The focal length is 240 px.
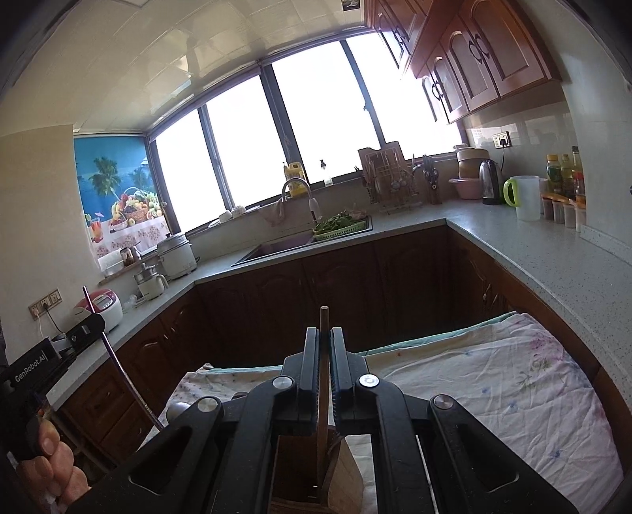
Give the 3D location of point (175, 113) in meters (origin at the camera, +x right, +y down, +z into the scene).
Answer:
(-1.350, -1.467, 1.609)

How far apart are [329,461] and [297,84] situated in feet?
6.855

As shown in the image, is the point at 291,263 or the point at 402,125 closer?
the point at 291,263

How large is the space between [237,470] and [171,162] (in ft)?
8.346

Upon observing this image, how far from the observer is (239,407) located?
0.067m

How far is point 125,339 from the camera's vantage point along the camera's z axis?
0.805 m

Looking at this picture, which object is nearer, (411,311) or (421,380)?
(421,380)

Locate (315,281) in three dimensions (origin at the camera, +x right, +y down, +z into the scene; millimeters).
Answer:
(-30, 49, 1211)

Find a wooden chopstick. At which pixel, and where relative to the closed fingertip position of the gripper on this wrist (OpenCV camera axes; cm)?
[324, 336], offset (0.1, -0.5, -1.3)

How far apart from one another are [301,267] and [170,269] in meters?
1.062

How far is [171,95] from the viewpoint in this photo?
1408 millimetres

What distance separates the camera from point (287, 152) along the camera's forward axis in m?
1.678

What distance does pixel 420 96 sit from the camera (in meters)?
1.272

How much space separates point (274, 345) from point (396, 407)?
4.750ft

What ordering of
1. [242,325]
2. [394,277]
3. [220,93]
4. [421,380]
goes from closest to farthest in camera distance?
[421,380] → [394,277] → [242,325] → [220,93]

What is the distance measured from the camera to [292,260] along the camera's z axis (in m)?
1.186

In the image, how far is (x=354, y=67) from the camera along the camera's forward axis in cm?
133.8

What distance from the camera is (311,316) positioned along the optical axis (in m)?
1.294
